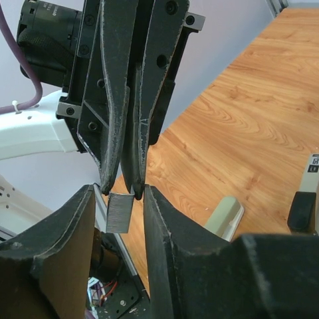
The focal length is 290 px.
> How far laterally do the gripper fingers have to travel to be aligned with the dark stapler located at 310,193? (in m)
0.273 m to the right.
> What forward advance puts the fingertips level with the dark stapler located at 310,193? (in m)
0.134 m.
